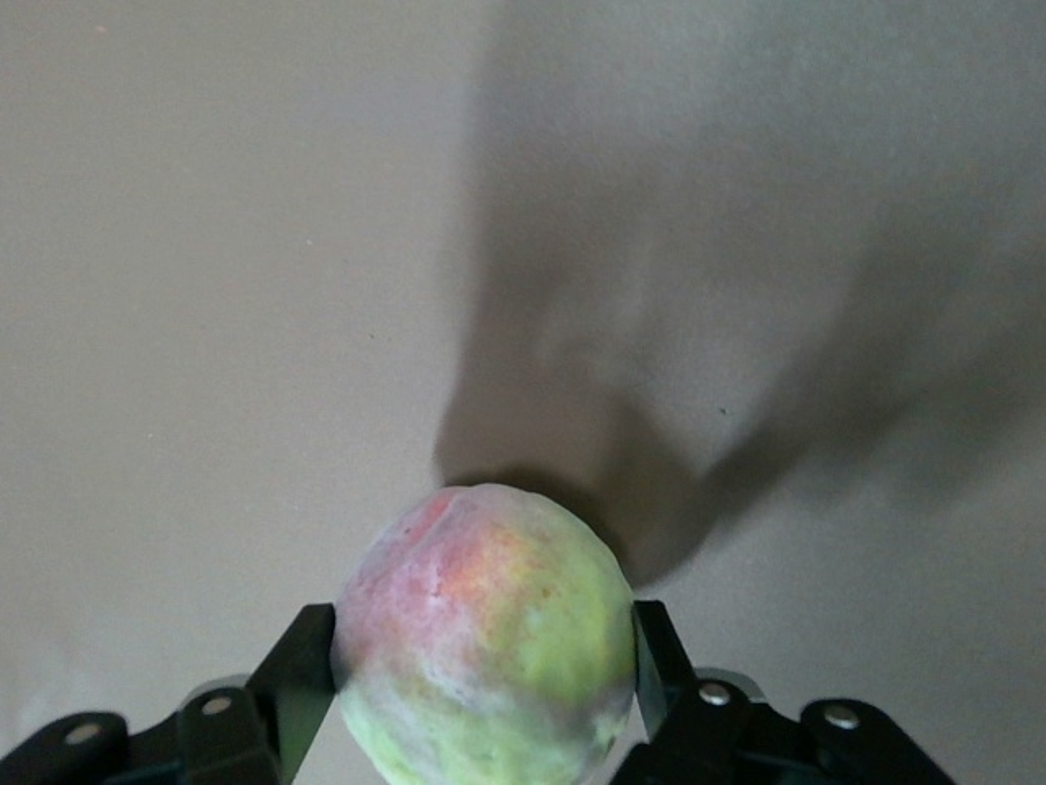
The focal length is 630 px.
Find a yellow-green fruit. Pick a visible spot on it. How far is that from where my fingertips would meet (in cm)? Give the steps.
Where the fingertips would meet: pixel (484, 625), depth ≈ 16.4 cm
Yellow-green fruit: pixel (484, 650), depth ≈ 12.3 cm
Forward = object depth − fingertip depth = 12.3 − 16.4 = -4.1 cm
Right of the fingertips ≈ 0.3 cm
Down from the fingertips ≈ -1.0 cm
Straight-line distance = √(forward² + right² + down²) = √((-4.1)² + 0.3² + (-1.0)²) = 4.2 cm
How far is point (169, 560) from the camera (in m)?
0.252
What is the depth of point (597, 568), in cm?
14.2
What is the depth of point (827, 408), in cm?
13.5
